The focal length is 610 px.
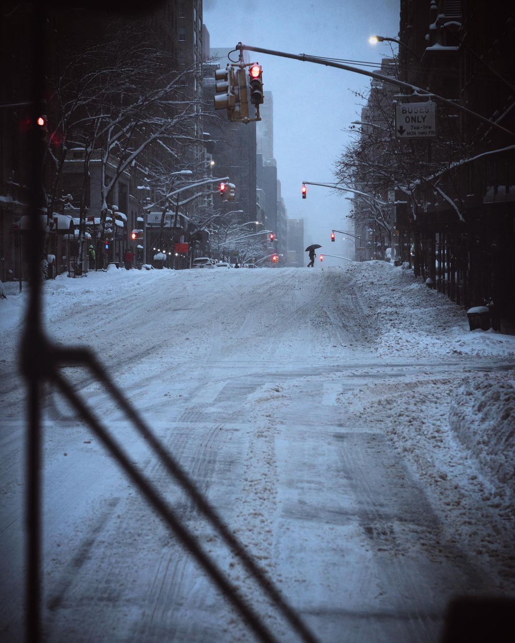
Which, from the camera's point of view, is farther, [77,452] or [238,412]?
[238,412]

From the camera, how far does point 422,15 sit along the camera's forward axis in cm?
4653

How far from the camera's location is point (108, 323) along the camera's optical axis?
18328mm

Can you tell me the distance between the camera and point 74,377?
36.1 ft

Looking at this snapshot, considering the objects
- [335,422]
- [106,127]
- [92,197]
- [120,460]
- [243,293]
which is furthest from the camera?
[92,197]

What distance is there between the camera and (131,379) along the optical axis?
35.4 ft

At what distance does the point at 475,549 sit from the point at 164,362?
908 centimetres

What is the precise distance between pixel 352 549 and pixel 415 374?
7.26 m

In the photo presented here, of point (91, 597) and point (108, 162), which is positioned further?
point (108, 162)

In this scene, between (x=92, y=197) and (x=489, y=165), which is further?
(x=92, y=197)

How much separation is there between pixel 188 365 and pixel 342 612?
9.15 metres

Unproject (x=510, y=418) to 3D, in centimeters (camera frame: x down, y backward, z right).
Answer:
(99, -621, 257)

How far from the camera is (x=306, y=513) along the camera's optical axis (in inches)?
197

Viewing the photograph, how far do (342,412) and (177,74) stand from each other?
93.2 feet

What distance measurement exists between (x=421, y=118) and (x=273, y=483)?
462 inches

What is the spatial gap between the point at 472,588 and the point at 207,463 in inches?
120

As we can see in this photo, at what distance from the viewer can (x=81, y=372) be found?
11.5 metres

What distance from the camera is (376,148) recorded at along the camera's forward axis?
84.8ft

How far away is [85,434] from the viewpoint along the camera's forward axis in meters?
7.32

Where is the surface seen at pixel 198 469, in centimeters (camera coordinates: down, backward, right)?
(147, -605, -58)

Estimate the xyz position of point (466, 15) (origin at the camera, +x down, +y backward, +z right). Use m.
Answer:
(-14.70, -29.31, 10.00)

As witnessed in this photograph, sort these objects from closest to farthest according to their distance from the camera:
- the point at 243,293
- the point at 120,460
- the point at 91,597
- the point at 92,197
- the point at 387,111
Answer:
the point at 91,597
the point at 120,460
the point at 243,293
the point at 387,111
the point at 92,197

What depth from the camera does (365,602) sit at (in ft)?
12.1
